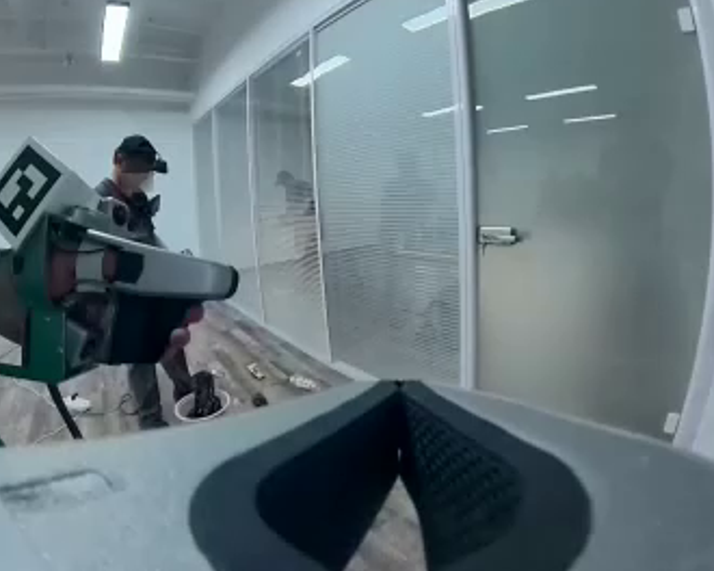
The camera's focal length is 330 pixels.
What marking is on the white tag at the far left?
A black-and-white square code pattern
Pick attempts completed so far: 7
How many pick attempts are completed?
7 attempts
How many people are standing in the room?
There is one person standing in the room.
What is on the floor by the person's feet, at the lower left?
It is a white bucket with something dark in it.
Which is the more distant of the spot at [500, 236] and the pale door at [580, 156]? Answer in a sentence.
In terms of distance to the camera, between the spot at [500, 236] and the pale door at [580, 156] the larger belongs to the spot at [500, 236].
